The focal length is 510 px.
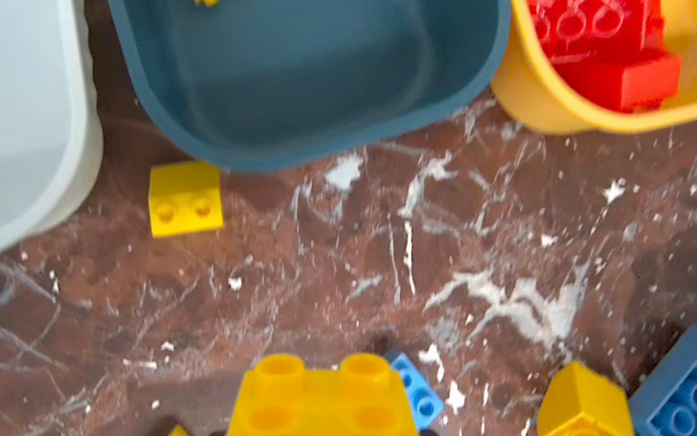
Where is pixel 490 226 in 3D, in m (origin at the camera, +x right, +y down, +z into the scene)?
(0.077, 0.003, 0.284)

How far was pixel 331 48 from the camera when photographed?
268 millimetres

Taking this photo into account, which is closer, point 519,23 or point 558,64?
point 519,23

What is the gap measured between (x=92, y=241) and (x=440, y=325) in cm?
18.2

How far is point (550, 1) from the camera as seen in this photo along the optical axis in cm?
24.2

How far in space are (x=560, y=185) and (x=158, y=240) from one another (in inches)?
8.71

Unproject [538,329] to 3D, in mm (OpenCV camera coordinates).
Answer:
(102, 55, 286)

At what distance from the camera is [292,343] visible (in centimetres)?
26.0

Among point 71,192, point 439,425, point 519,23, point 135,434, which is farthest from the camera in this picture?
point 439,425

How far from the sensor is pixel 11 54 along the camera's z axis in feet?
0.78

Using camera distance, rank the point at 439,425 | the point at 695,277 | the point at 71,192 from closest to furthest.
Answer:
the point at 71,192 → the point at 439,425 → the point at 695,277

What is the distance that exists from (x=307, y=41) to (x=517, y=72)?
0.11 meters

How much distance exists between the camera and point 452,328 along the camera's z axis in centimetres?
27.7

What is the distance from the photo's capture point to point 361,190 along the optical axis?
0.27m

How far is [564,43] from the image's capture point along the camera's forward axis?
0.25m

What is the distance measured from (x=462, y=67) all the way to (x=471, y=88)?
0.03 metres

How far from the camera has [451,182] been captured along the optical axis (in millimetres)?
281

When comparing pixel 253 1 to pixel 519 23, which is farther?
pixel 253 1

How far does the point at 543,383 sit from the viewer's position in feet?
0.94

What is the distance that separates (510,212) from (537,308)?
51 millimetres

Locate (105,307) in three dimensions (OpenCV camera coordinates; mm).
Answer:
(-119, 40, 245)

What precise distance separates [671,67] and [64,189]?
0.866 ft
